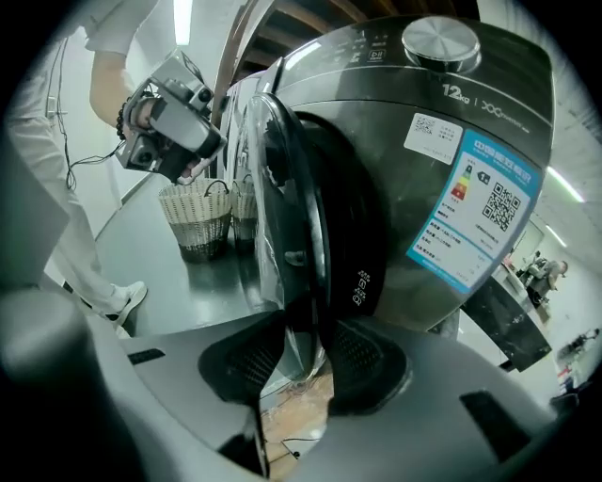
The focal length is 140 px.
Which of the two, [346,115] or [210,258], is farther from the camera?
[210,258]

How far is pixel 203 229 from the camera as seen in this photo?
66.1 centimetres

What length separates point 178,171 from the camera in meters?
0.127

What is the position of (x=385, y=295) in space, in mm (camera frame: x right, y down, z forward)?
(87, 58, 132)

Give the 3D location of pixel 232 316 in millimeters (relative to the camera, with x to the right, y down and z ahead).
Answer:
(-303, 334, 542)

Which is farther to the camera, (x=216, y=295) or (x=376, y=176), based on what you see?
(x=216, y=295)

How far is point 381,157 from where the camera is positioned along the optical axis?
0.106 meters

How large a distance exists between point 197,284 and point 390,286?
32.93 inches

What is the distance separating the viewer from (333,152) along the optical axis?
147 millimetres

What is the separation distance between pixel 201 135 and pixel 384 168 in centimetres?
15.3

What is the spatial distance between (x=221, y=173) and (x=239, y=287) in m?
0.803

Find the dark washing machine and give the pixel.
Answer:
(451, 121)

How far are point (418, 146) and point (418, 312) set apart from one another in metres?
0.145

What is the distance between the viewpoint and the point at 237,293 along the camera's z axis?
2.134 ft

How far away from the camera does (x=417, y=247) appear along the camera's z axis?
0.097m

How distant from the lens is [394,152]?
96mm

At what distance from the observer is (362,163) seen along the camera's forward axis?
12.2 centimetres

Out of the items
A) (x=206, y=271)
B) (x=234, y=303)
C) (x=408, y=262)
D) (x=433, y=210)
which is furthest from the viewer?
(x=206, y=271)
